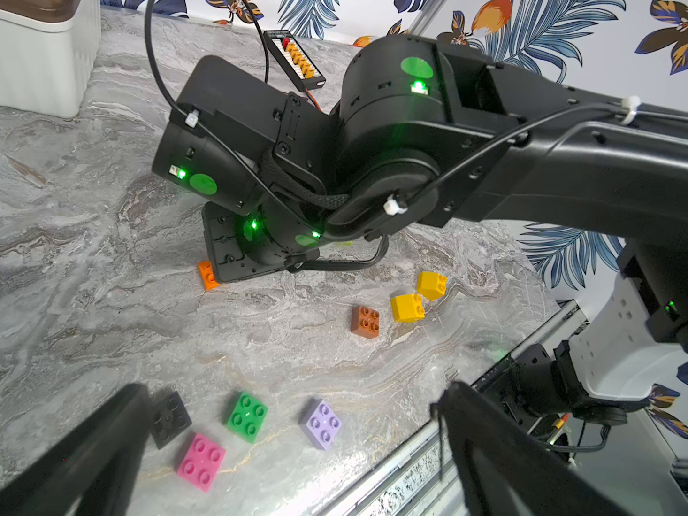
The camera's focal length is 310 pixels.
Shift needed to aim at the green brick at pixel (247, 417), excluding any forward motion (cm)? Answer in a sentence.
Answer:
Shift 5.0cm to the left and 21.3cm down.
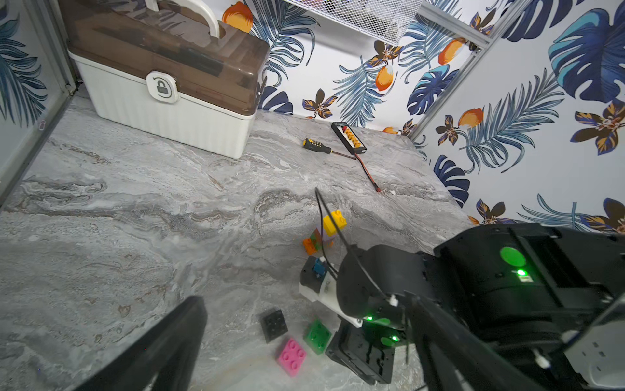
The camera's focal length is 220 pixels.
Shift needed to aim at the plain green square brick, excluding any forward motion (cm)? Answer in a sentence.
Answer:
Shift 1.7cm to the right and 27.6cm down.
